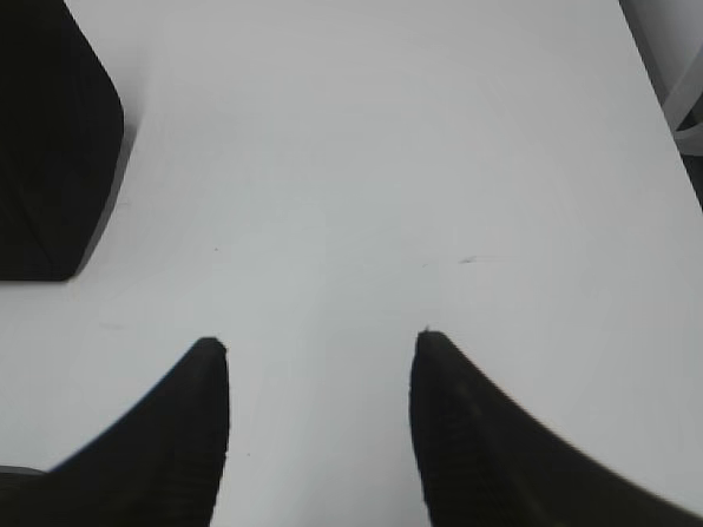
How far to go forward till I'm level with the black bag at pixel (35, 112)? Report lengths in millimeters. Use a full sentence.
The approach depth from the fingertips to the black bag at pixel (35, 112) is about 235 millimeters.
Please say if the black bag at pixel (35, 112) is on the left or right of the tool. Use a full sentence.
Relative to the gripper, the black bag at pixel (35, 112) is on the left.
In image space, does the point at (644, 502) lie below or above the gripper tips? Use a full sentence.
In the image, the point at (644, 502) is below the gripper tips.
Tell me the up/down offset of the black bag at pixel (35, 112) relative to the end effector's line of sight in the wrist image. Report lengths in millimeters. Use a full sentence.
Looking through the wrist camera, the vertical separation between the gripper's forward line and the black bag at pixel (35, 112) is 14 millimeters up.
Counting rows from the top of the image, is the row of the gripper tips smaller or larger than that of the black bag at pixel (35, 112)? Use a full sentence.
The row number is larger for the gripper tips.
